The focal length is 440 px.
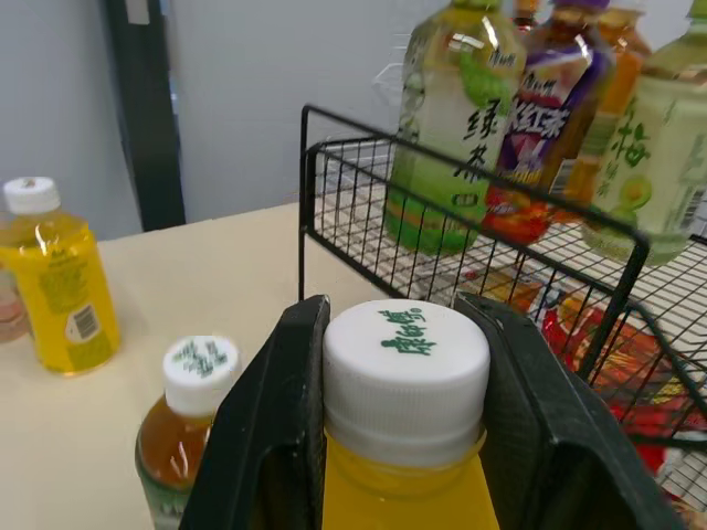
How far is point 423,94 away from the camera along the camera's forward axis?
219mm

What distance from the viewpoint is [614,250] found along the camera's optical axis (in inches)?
10.91

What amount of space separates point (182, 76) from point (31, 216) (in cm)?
44.0

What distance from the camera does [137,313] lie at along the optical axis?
41.9 centimetres

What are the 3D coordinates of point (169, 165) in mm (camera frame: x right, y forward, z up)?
(-299, 691, 160)

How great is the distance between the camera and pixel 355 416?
73 millimetres

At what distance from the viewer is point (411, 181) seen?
24.2 centimetres

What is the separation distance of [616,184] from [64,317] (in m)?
0.392

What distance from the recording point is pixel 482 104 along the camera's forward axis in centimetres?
21.4

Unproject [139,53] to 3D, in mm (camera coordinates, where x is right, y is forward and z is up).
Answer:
(-299, 591, 292)

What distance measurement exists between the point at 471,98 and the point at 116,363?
0.342 metres

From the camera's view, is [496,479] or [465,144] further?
[465,144]

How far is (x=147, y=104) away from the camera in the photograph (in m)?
0.631

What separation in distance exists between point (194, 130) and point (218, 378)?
2.075ft

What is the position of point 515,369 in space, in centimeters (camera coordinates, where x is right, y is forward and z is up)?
(2.5, 6.8, -1.6)

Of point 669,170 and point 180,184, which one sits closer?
point 669,170

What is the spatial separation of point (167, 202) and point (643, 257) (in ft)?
2.371

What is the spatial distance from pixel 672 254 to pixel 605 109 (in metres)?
0.102

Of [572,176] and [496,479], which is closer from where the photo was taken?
[496,479]

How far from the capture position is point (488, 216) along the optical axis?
280 millimetres

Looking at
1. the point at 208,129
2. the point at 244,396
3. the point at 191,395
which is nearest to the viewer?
the point at 244,396

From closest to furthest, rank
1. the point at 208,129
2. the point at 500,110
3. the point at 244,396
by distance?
the point at 244,396, the point at 500,110, the point at 208,129

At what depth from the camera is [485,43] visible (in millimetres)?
206
